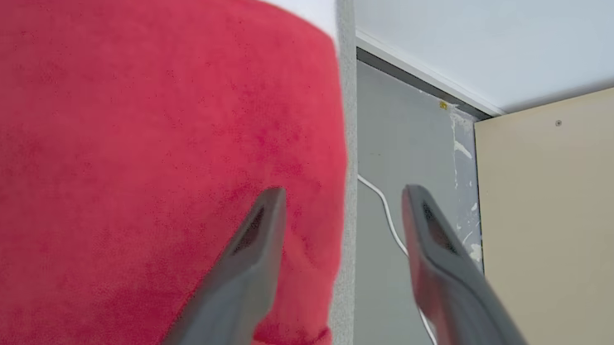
What is the range offset of the point at (428, 154) behind the point at (412, 11)?
A. 22.7cm
B. 45.9cm
C. 92.9cm
A. 22.7cm

In terms of distance to the camera, which is greater: the point at (491, 112) or the point at (588, 25)?
A. the point at (588, 25)
B. the point at (491, 112)
B. the point at (491, 112)

Camera distance of the point at (611, 107)?
A. 69.5cm
B. 34.8cm
A. 69.5cm

what is the distance from camera to the point at (491, 123) minus the distance to the point at (498, 86)
A. 19.7cm
B. 13.6cm
C. 9.4cm
B. 13.6cm

